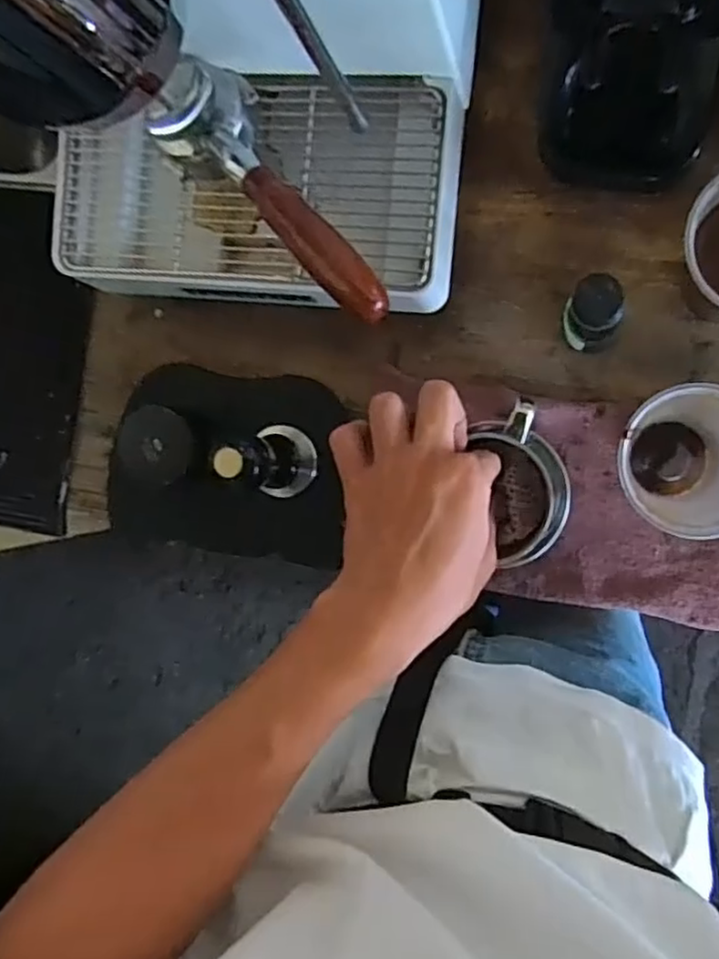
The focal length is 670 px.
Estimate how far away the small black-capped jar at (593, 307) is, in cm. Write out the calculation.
Edges: (592, 272), (592, 352)
Real size ~ 5.4 cm
Size in the image = 352 - 272 = 80 px
Depth = focal length * real size / size in the image = 670 * 5.4 / 80 = 45.2 cm
